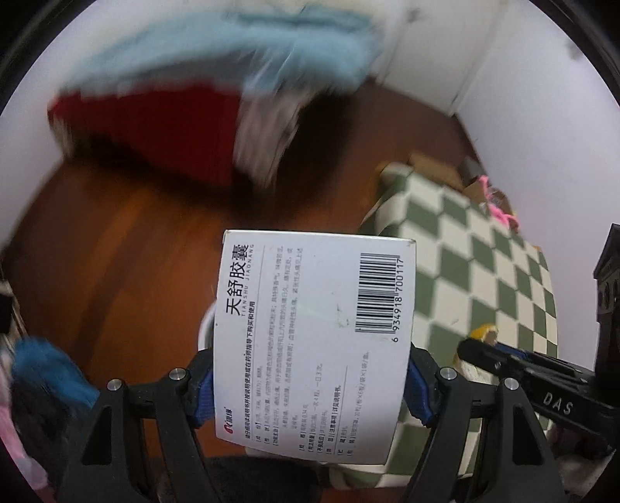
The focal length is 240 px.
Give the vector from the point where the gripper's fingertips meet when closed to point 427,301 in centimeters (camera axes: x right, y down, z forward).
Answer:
(17.5, 2.5, 20.1)

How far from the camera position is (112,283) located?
25.10 inches

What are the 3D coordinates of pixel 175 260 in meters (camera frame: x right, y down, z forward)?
(-0.476, -0.005, 0.730)

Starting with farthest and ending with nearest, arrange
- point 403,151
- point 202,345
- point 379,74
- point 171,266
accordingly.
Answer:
point 379,74
point 403,151
point 171,266
point 202,345

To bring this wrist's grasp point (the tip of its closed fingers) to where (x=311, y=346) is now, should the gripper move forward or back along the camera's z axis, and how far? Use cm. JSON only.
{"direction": "back", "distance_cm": 5.0}

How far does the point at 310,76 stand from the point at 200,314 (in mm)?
743

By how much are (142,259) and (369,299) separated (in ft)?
2.935

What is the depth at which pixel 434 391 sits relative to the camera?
7.0 cm

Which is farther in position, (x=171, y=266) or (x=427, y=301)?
(x=171, y=266)

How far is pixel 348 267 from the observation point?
0.083 m

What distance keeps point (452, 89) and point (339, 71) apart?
2.204 m

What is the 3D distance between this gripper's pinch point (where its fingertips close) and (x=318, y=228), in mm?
782

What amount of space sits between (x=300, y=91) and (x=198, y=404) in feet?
2.209

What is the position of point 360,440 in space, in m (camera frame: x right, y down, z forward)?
(0.018, 0.067, 0.069)

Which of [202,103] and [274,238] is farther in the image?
[202,103]

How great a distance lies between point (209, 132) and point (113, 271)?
60.8 cm

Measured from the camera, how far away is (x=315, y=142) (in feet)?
3.762

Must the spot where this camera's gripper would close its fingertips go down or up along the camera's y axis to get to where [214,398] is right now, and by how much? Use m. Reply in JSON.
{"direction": "down", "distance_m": 0.022}

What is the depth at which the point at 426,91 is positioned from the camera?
1.841 meters

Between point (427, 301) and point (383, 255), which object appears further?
point (427, 301)

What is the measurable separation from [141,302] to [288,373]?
80.1cm

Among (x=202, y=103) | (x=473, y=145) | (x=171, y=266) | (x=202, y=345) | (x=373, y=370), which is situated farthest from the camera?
(x=473, y=145)

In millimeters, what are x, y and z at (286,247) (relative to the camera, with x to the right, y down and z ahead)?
(-10, -6, 89)

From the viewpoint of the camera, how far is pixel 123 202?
786 millimetres

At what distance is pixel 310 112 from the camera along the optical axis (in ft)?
4.286

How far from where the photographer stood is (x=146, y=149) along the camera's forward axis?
2.367ft

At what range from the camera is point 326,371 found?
78 millimetres
